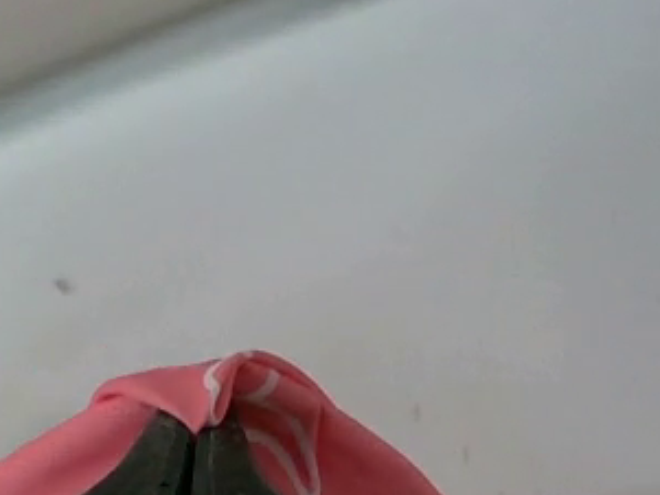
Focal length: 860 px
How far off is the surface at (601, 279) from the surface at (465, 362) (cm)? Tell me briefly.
About 8.9 centimeters apart.
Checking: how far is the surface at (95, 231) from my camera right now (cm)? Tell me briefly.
Estimated at 63.1 centimeters.
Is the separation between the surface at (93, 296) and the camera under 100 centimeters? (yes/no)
Yes
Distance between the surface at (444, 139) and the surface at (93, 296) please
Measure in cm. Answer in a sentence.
It comes to 26.7 centimeters.
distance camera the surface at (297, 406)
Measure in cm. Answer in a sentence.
I'd estimate 15.0 centimeters.
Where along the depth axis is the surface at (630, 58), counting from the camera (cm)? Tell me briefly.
Maybe 55.5 centimeters.
